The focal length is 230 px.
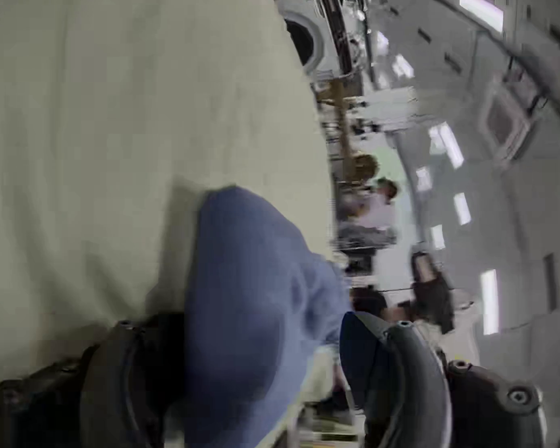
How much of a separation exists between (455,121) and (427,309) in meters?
8.406

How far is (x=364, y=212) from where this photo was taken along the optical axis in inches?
87.36

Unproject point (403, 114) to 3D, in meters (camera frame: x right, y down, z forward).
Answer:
(3.777, -3.216, 5.789)

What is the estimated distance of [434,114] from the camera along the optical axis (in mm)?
5563

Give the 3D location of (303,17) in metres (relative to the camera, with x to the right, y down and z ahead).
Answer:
(0.143, -1.040, 0.848)

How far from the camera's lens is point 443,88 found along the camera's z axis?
4.953m

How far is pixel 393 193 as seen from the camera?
225.7 centimetres

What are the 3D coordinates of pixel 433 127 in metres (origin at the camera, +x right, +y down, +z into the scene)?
(5.121, -3.058, 6.041)

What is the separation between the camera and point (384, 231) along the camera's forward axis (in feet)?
6.944

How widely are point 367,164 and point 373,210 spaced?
0.473 m

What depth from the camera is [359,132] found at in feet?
13.481

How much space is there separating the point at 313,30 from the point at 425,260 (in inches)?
48.47

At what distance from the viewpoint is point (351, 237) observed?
2.222 m

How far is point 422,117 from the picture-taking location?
5750 millimetres

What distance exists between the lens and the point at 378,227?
2.190 meters
